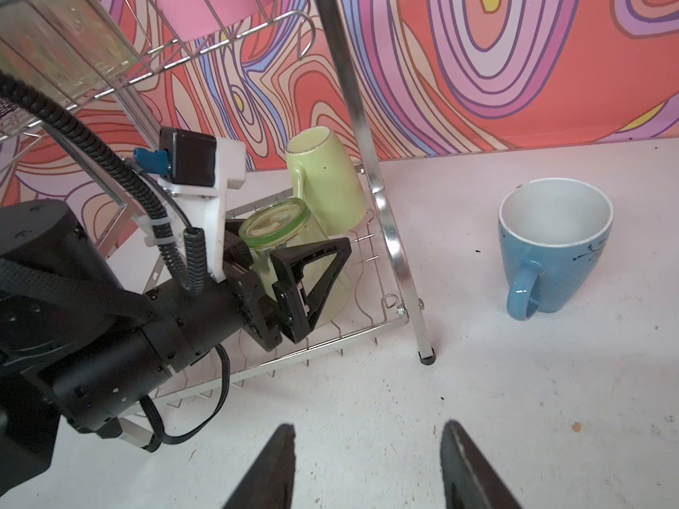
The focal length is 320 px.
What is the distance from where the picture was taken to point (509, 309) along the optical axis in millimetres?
246

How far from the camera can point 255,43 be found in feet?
1.89

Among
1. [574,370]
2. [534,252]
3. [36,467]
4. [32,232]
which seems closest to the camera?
[32,232]

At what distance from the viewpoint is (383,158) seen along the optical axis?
0.62 m

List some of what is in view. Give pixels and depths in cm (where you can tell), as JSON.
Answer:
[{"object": "clear green cup", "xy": [277, 220]}, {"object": "pale-green mug", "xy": [326, 180], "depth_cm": 35.9}, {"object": "dish rack", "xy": [358, 120], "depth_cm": 22.3}]

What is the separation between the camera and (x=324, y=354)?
14.16 inches

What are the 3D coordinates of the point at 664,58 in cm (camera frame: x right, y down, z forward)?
(41.1, -23.2, 37.4)

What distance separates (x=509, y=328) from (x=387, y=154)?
0.41m

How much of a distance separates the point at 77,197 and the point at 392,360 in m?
0.72

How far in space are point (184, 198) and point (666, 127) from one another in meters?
0.61

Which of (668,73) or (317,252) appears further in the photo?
(668,73)

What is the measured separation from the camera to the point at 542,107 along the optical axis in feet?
1.51

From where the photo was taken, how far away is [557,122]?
46.7 centimetres

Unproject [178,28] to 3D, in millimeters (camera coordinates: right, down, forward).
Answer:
(-108, -144, 226)

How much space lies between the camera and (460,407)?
0.902ft

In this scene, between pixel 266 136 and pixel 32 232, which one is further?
pixel 266 136

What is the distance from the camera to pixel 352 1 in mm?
474

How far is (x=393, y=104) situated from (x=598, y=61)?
29.3 cm
